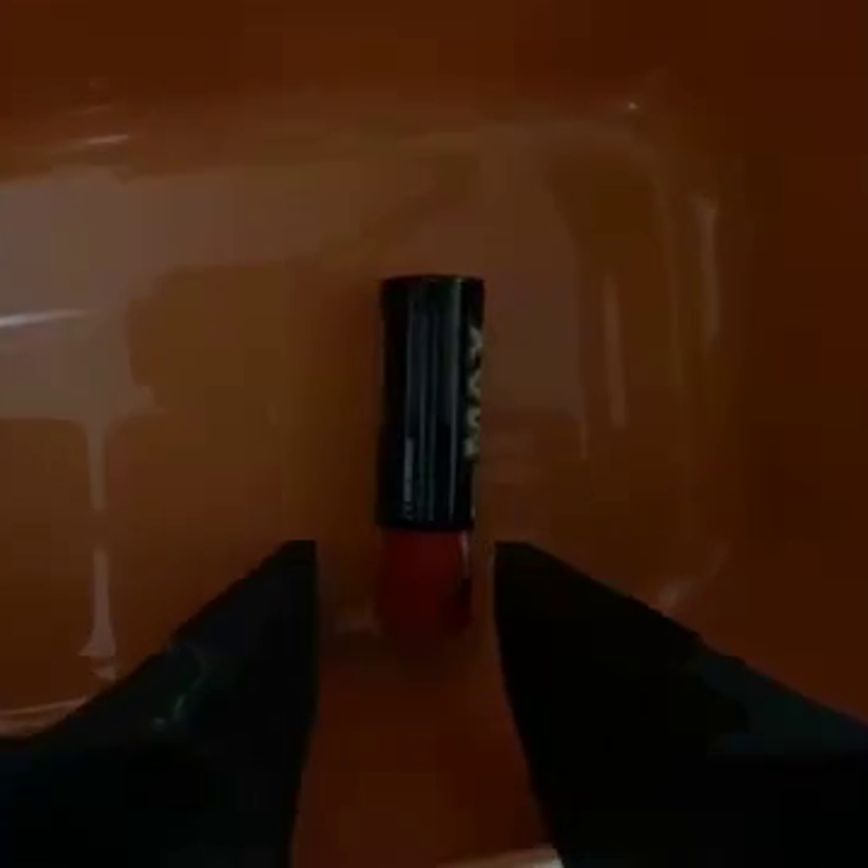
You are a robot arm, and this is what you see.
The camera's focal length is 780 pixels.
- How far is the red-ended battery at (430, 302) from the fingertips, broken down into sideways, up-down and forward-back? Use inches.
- right: 0.1 inches, up: 1.4 inches, forward: 0.4 inches
